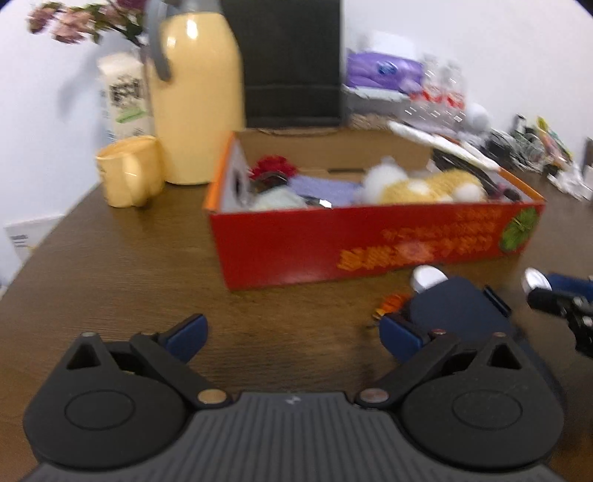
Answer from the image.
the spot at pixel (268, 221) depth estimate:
7 inches
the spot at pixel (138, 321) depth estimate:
7 inches
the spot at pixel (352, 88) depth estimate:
17 inches
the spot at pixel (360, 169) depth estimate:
16 inches
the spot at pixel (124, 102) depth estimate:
14 inches
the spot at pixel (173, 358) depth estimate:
3 inches
